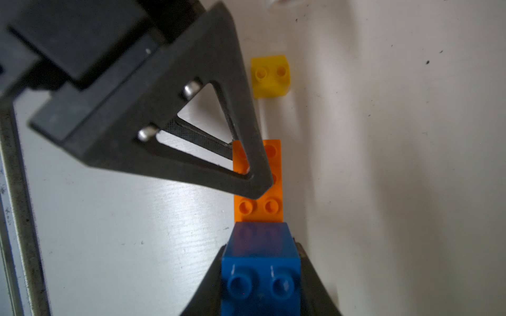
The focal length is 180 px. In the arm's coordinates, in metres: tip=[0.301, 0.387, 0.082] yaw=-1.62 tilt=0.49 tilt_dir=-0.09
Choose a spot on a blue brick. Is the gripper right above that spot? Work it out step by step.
Blue brick: pixel (259, 254)
Going straight down, the gripper lands at: (255, 257)
Gap right in the picture ≈ 0.001 m
Gap up in the picture ≈ 0.011 m
Picture right, in the arm's axes = (cos(yaw), sin(yaw)) = (cos(-1.62), sin(-1.62)) = (-0.049, -0.999)
Picture up, in the arm's axes = (-sin(yaw), cos(yaw)) = (0.999, -0.049)
Move = gap right × picture right + gap up × picture up = 0.001 × (-0.049, -0.999) + 0.011 × (0.999, -0.049) = (0.011, -0.002) m
Target = tip + move = (0.301, 0.387) + (0.011, -0.002) = (0.312, 0.385) m
Distance to move = √(0.011² + (-0.002)²) = 0.011 m
Lined up (within 0.02 m)? 0.011 < 0.02, so yes
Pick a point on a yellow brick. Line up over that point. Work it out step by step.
Yellow brick: pixel (271, 77)
Going straight down, the gripper lands at: (255, 257)
Gap right in the picture ≈ 0.013 m
Gap up in the picture ≈ 0.113 m
Picture right, in the arm's axes = (cos(yaw), sin(yaw)) = (cos(-1.62), sin(-1.62)) = (-0.049, -0.999)
Picture up, in the arm's axes = (-sin(yaw), cos(yaw)) = (0.999, -0.049)
Move = gap right × picture right + gap up × picture up = 0.013 × (-0.049, -0.999) + 0.113 × (0.999, -0.049) = (0.112, -0.019) m
Target = tip + move = (0.301, 0.387) + (0.112, -0.019) = (0.413, 0.368) m
Distance to move = √(0.112² + (-0.019)²) = 0.114 m
Lined up already (within 0.02 m)? 0.114 ≥ 0.02, so no
